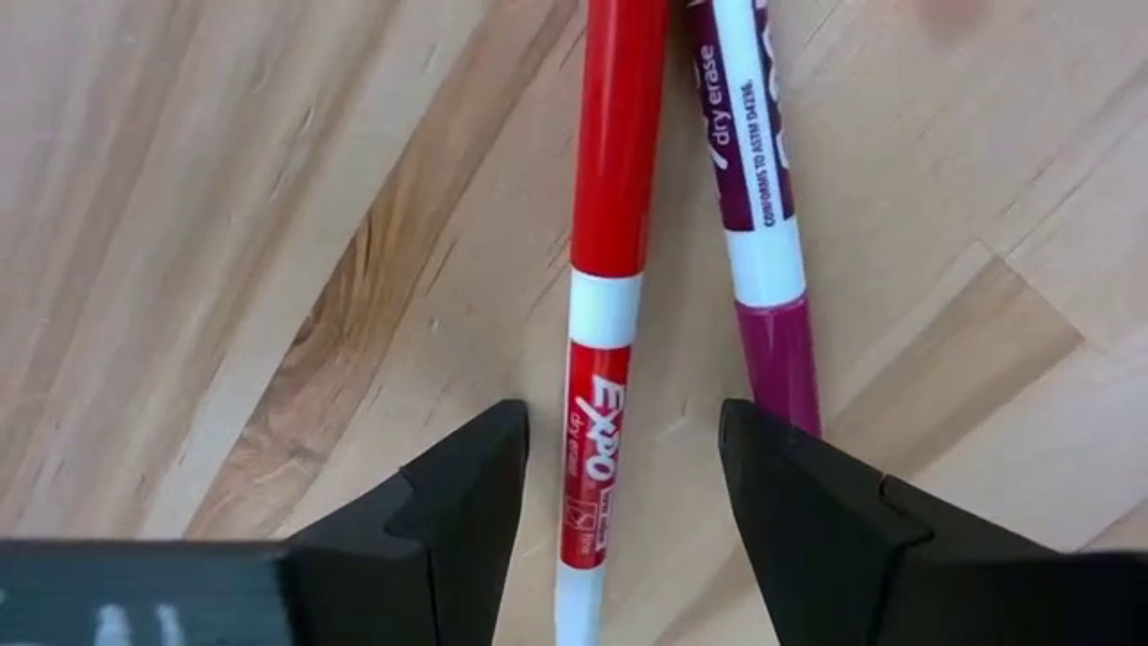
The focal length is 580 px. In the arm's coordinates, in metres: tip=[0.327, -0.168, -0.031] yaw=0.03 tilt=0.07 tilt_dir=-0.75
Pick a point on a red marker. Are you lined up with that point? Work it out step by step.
Red marker: at (612, 295)
Going straight down, the gripper lands at: (630, 425)
Gap right in the image ≈ -0.005 m
Gap up in the image ≈ 0.031 m
Image right, in the arm's axes = (cos(yaw), sin(yaw)) = (cos(0.03), sin(0.03)) = (1.000, 0.030)
Image up, in the arm's axes = (-sin(yaw), cos(yaw)) = (-0.030, 1.000)
Move = gap right * image right + gap up * image up = -0.005 * (1.000, 0.030) + 0.031 * (-0.030, 1.000) = (-0.006, 0.031) m
New position = tip + move = (0.327, -0.168) + (-0.006, 0.031) = (0.321, -0.137) m
Length of the move = sqrt((-0.006)^2 + 0.031^2) = 0.032 m
Lined up (within 0.02 m)? 0.032 >= 0.02, so no
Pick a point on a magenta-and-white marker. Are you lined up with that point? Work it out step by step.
Magenta-and-white marker: at (786, 395)
Going straight down, the gripper lands at: (630, 425)
Gap right in the image ≈ 0.024 m
Gap up in the image ≈ 0.011 m
Image right, in the arm's axes = (cos(yaw), sin(yaw)) = (cos(0.03), sin(0.03)) = (1.000, 0.030)
Image up, in the arm's axes = (-sin(yaw), cos(yaw)) = (-0.030, 1.000)
Move = gap right * image right + gap up * image up = 0.024 * (1.000, 0.030) + 0.011 * (-0.030, 1.000) = (0.024, 0.012) m
New position = tip + move = (0.327, -0.168) + (0.024, 0.012) = (0.351, -0.156) m
Length of the move = sqrt(0.024^2 + 0.012^2) = 0.027 m
Lined up (within 0.02 m)? 0.027 >= 0.02, so no
